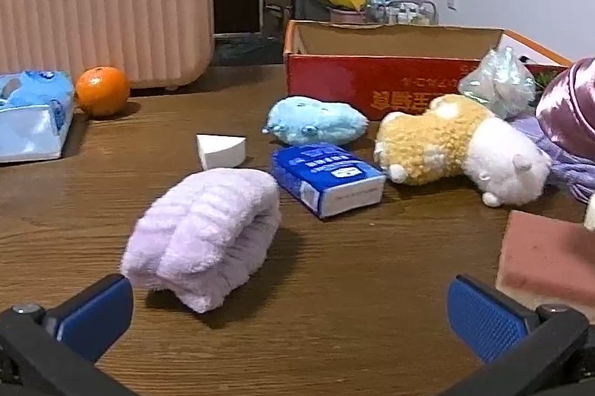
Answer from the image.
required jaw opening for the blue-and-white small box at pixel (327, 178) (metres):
0.08
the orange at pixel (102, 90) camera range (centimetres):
52
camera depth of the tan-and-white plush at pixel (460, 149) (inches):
14
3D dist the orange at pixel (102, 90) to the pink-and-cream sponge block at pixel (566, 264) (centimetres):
47
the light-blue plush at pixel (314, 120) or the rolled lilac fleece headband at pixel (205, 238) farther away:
light-blue plush
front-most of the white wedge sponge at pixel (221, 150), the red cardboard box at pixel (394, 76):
white wedge sponge
